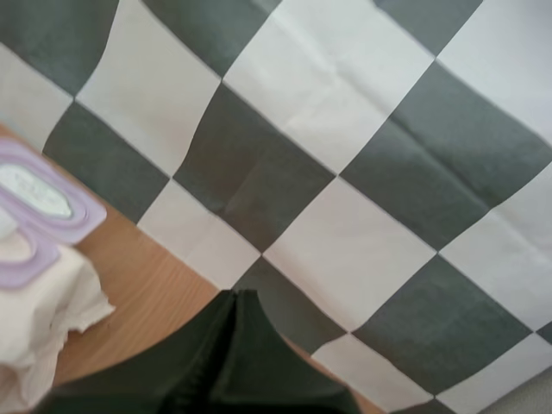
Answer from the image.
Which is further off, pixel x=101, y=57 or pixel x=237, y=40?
Pixel x=101, y=57.
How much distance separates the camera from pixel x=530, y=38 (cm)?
33.3 cm.
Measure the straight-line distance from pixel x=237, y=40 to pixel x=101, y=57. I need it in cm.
17.9 cm.
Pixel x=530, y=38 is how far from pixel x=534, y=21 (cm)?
1.6 cm.
